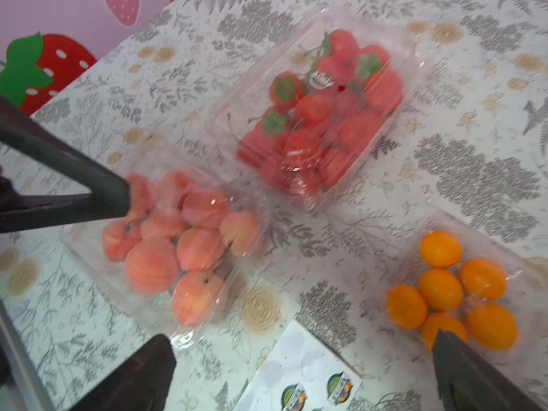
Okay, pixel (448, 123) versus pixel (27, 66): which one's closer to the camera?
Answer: pixel (448, 123)
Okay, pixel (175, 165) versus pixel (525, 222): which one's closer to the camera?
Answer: pixel (525, 222)
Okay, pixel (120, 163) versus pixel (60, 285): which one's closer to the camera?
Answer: pixel (60, 285)
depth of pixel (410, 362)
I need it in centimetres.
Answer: 21.4 centimeters
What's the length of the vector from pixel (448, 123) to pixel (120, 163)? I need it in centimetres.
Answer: 42.3 centimeters
